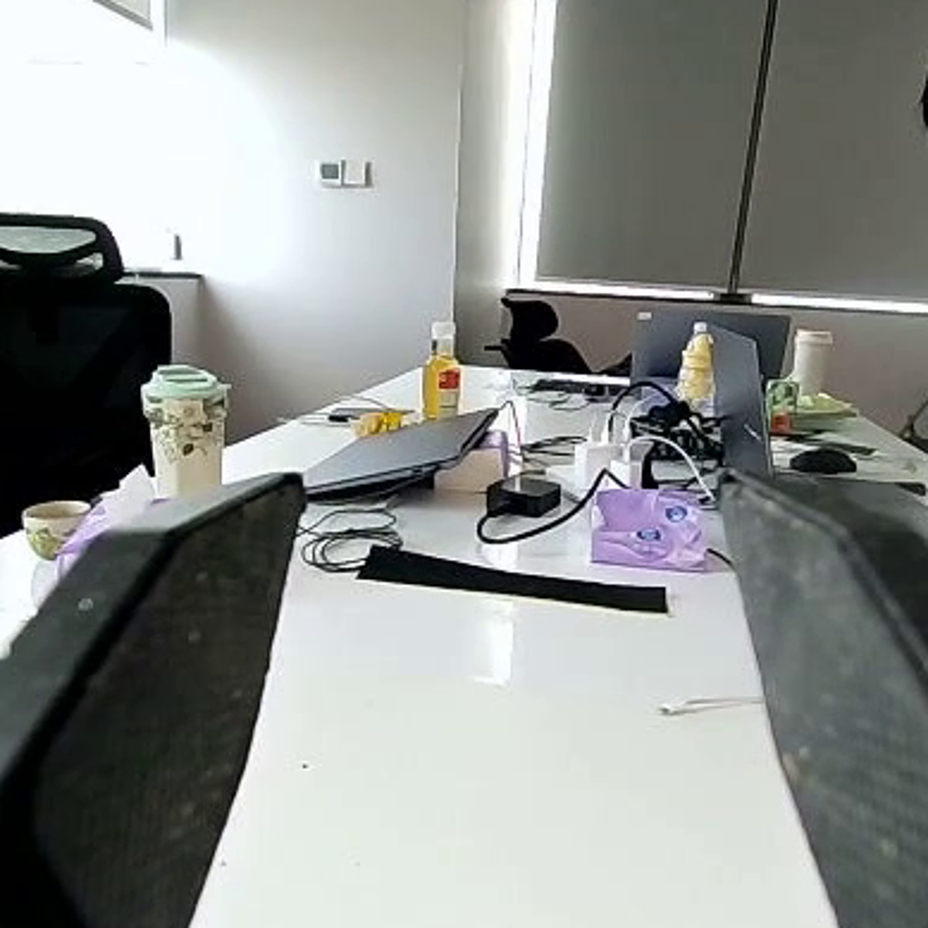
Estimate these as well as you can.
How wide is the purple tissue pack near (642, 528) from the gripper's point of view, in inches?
Approx. 4.3 inches
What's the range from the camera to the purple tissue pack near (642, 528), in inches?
Approx. 29.4 inches
